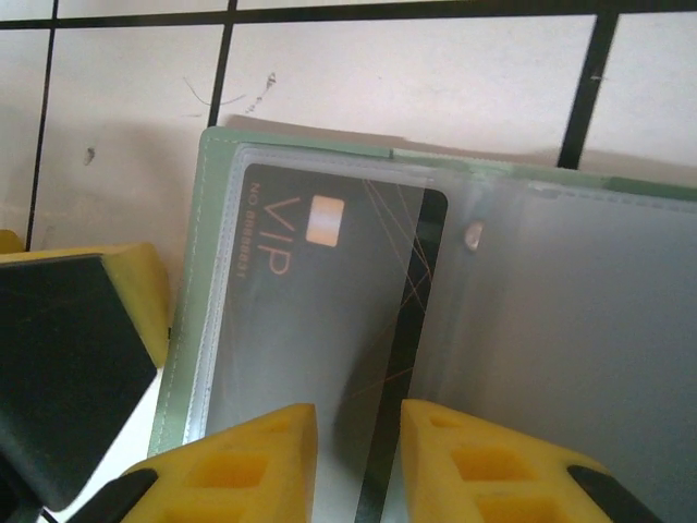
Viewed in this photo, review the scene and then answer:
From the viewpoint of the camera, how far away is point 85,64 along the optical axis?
163 mm

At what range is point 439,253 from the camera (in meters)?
0.094

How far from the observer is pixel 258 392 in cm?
11.6

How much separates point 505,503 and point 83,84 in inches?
7.55

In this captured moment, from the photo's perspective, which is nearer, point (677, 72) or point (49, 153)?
point (677, 72)

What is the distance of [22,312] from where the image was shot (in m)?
0.085

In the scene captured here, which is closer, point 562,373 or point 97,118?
point 562,373

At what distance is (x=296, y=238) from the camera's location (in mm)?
110

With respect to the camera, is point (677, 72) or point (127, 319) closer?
point (677, 72)

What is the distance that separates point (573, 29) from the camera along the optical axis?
0.273 feet

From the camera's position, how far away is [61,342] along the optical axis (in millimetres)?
92

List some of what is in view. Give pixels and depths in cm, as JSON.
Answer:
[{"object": "dark credit card", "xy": [316, 306], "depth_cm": 10.8}, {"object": "card holder", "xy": [316, 145], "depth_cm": 10.9}]

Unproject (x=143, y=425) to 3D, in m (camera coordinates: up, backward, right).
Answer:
(-0.055, -0.148, -0.071)

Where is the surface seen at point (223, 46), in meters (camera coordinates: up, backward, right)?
(0.066, -0.128, -0.037)

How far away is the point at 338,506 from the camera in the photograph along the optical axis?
0.104 metres

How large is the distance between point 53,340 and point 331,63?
92 mm

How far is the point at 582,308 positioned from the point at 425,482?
44 mm

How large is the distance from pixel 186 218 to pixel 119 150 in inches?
1.72
